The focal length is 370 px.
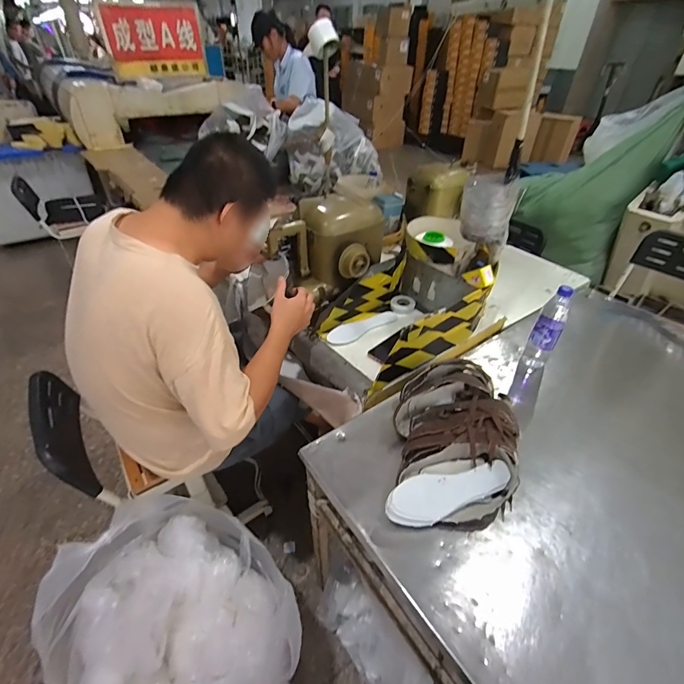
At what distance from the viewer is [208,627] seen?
925 mm

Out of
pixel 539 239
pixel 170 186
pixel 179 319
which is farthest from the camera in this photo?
pixel 539 239

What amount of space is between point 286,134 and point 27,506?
2.154m

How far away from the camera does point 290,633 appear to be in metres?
0.807

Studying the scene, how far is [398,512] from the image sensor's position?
660 mm

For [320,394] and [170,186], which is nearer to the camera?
[170,186]

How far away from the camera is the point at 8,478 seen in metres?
1.584

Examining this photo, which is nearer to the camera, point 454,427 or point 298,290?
point 454,427

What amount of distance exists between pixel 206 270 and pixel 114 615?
2.690 ft

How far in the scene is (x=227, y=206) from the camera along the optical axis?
0.767m

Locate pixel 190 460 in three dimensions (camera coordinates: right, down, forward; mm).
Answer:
(-364, 286, 897)

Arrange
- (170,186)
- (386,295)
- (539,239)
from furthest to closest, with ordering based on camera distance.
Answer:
1. (539,239)
2. (386,295)
3. (170,186)

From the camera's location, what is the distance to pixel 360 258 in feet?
3.176

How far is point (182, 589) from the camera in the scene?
964mm

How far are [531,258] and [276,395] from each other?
1.261 m

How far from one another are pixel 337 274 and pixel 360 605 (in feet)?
3.511

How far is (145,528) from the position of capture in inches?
40.68

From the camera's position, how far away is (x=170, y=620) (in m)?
0.932

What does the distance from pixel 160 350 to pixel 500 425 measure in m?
0.646

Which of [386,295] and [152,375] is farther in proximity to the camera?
[386,295]

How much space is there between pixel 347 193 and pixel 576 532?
148.4 cm

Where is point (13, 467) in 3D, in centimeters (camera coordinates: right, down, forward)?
(-142.8, 54.4, 162.0)

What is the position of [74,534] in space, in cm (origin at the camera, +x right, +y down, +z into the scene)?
(-102.1, 73.4, 142.6)
